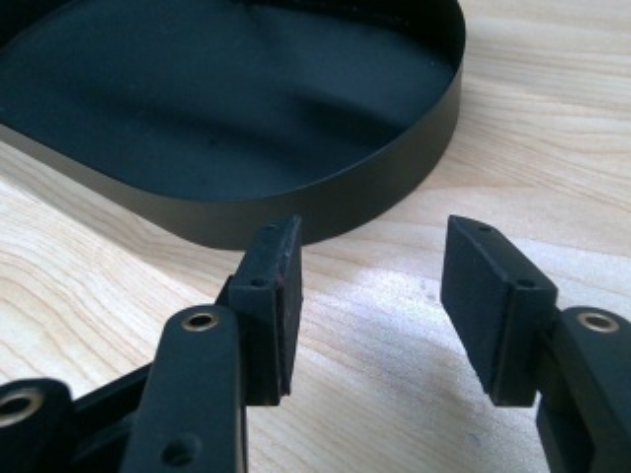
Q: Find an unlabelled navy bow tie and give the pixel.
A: Not in the image.
